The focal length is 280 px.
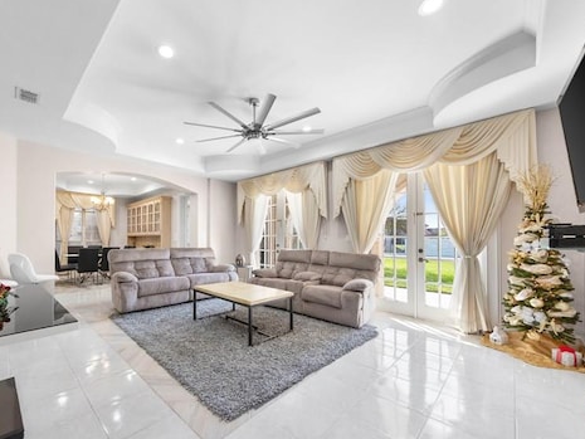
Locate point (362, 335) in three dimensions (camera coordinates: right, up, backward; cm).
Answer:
(78, -138, -334)

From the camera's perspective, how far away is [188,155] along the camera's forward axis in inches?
227

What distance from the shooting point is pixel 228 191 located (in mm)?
7045

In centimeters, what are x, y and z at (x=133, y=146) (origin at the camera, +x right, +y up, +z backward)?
(-300, 135, -480)

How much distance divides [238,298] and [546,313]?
3.11 metres

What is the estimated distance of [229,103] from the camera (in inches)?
141

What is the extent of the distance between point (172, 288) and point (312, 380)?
2.90m

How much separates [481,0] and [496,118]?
1.77 meters

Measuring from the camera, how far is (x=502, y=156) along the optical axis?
369 centimetres

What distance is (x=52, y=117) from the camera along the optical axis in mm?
3030

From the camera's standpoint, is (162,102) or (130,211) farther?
(130,211)

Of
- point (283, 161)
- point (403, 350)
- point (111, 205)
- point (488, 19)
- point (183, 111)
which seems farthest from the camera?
point (111, 205)

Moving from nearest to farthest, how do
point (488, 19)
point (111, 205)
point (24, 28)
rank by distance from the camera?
point (24, 28) → point (488, 19) → point (111, 205)

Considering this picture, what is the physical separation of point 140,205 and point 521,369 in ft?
31.2

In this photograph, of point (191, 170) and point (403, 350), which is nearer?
point (403, 350)

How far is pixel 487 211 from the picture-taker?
12.6 ft

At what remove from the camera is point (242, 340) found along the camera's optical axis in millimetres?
2907

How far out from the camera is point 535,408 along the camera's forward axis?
2.13 metres

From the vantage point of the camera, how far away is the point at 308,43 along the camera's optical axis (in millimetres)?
2614

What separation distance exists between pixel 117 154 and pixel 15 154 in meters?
1.43

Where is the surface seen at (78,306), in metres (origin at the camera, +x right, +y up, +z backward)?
(-3.57, -1.45, -3.98)

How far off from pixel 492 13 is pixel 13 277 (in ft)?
19.9

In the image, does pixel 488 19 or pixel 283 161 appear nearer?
pixel 488 19
